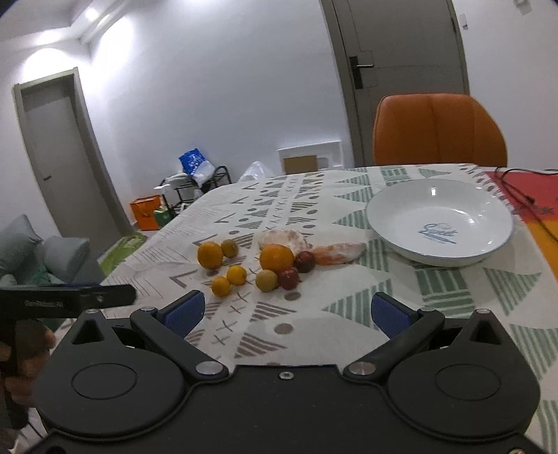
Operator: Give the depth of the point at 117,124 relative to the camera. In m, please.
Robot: 2.07 meters from the camera.
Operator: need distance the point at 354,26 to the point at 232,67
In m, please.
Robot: The distance is about 0.90 meters.
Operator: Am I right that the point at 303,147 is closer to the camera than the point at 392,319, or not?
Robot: Nope.
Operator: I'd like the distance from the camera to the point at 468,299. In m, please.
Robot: The depth is 0.21 meters.
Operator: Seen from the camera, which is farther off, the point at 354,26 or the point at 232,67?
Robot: The point at 232,67, by depth.
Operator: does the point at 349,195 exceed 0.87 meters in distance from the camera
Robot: Nope.
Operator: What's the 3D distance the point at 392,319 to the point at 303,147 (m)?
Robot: Somewhere around 1.76 meters.
